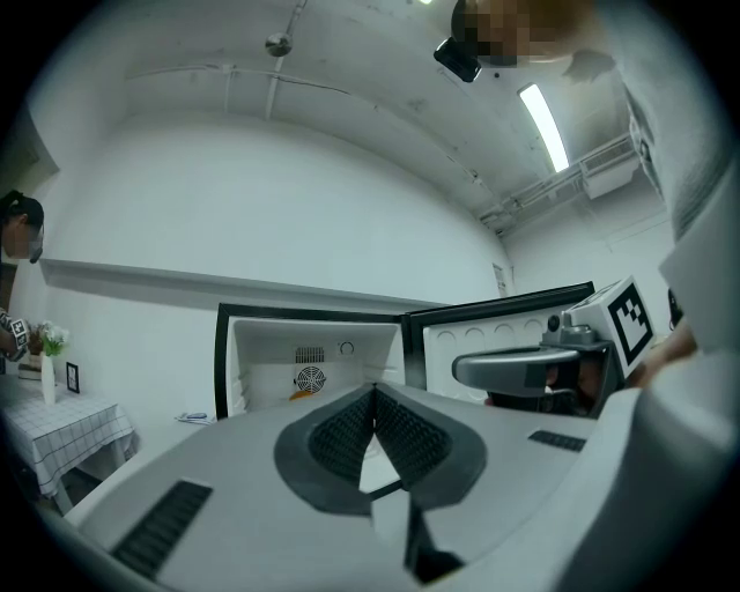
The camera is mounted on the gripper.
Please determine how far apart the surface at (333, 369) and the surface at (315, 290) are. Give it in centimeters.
Around 67.2 centimeters, point to point.

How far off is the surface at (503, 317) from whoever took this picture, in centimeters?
30.4 centimeters or so.

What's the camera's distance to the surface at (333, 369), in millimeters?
545 millimeters.

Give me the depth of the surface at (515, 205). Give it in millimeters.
2243 millimeters, roughly.

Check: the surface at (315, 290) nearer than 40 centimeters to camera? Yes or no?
No

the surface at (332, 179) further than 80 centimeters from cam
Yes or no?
Yes

